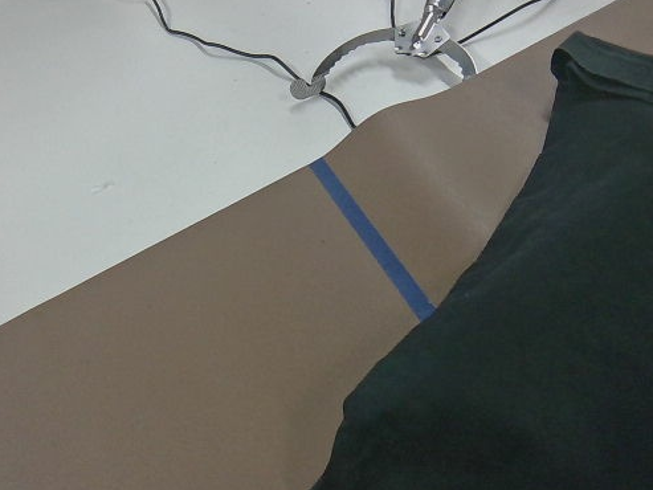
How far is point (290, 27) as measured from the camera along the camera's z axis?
66.1cm

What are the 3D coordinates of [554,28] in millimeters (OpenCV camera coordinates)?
(213, -203, 579)

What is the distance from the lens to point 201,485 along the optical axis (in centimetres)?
28.9

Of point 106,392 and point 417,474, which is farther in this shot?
point 106,392

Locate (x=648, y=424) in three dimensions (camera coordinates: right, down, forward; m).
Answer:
(0.135, 0.075, 0.254)

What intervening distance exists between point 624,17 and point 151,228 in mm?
394

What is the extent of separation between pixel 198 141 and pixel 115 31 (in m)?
0.24

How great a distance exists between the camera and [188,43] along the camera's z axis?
0.68 meters

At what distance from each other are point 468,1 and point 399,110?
29.4 cm

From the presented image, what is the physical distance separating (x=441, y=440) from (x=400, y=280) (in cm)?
9.3

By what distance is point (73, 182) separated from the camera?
23.21 inches

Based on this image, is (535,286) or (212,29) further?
(212,29)

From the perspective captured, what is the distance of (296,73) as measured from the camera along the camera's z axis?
615mm

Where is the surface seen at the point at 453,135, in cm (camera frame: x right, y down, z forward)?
(7.8, -6.7, 37.9)

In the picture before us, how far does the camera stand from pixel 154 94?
64.1 centimetres

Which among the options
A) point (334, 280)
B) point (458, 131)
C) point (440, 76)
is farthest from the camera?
point (440, 76)

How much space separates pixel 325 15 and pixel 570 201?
0.42m

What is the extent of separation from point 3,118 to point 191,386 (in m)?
0.50

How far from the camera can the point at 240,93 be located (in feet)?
2.01

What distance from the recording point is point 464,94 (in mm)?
398

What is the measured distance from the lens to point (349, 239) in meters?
0.35

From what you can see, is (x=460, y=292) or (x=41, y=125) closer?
(x=460, y=292)

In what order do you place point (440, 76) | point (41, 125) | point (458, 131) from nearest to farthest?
1. point (458, 131)
2. point (440, 76)
3. point (41, 125)
